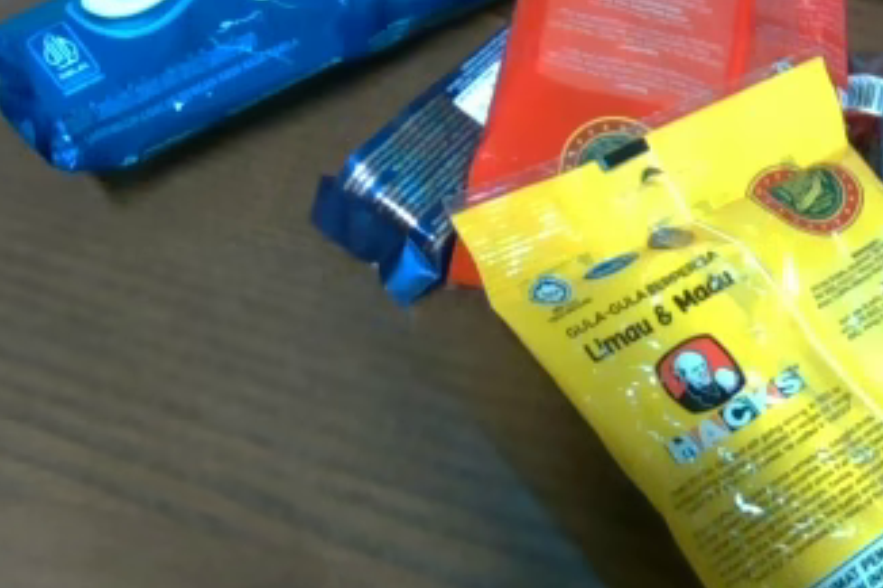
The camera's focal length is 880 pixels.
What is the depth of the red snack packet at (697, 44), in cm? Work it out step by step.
Actual size ~ 8.9 cm
Opposite edges: (510, 44), (843, 44)
Apparent size = 843 - 510 = 333 px
Distance from the camera = focal length * actual size / apparent size = 880 * 8.9 / 333 = 23.5 cm
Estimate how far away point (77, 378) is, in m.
0.199
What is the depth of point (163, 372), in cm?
20.3
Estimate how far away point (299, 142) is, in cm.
24.2
